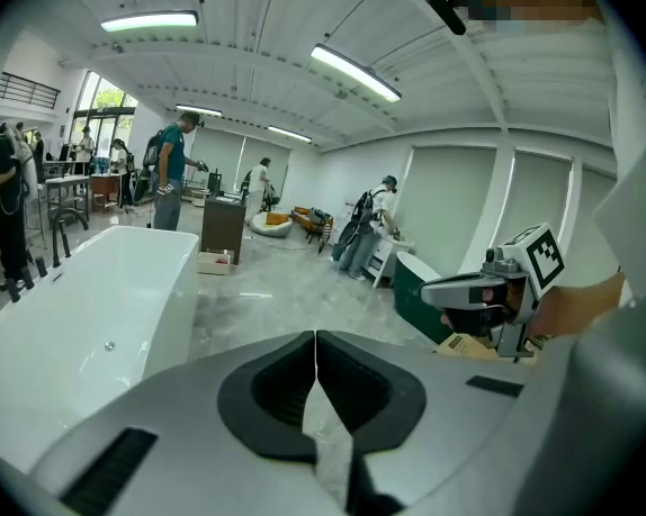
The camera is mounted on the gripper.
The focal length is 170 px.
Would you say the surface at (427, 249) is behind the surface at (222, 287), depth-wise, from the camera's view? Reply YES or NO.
YES

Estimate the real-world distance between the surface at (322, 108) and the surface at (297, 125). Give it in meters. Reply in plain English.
~0.9 metres

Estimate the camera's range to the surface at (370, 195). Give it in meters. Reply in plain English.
2.4 metres or so.

